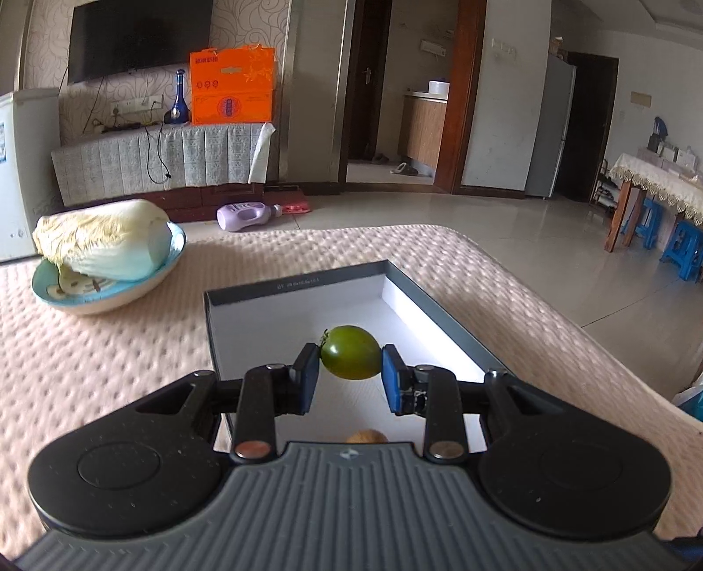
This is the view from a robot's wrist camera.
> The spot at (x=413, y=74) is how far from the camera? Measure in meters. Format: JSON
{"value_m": 2.965}
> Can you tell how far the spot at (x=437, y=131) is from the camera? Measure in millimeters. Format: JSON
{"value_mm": 2691}
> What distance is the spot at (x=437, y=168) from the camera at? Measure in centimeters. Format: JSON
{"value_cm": 259.2}
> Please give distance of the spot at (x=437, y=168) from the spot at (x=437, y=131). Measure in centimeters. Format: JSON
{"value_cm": 41.9}
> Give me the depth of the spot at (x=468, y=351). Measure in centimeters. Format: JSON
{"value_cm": 22.7}
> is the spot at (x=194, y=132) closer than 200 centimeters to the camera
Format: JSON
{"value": true}
